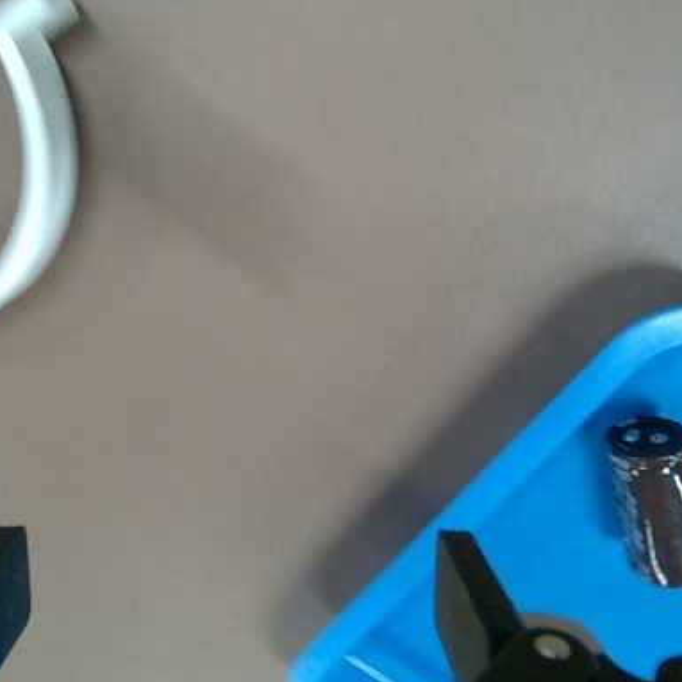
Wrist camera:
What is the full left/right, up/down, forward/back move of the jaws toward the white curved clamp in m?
0.074 m to the left, 0.157 m up, 0.089 m forward
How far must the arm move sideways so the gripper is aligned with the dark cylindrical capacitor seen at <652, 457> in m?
0.148 m to the right
